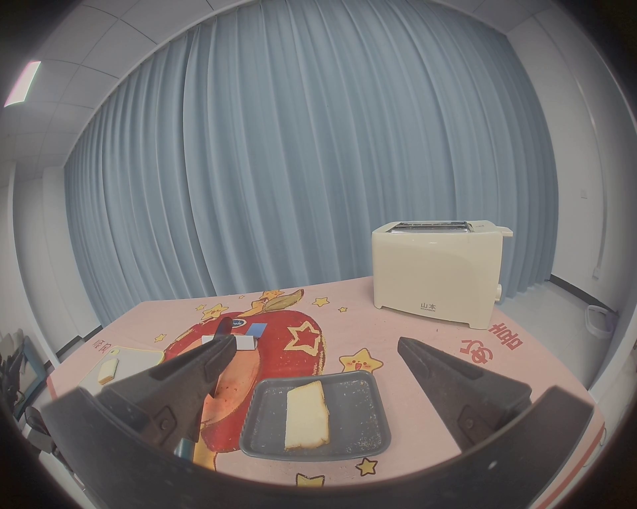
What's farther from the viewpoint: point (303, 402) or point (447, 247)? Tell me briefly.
Point (447, 247), it's more distant.
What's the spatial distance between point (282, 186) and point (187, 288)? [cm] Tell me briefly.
I get 101.0 cm.
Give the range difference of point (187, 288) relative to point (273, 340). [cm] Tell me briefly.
Around 77.5 cm deeper.
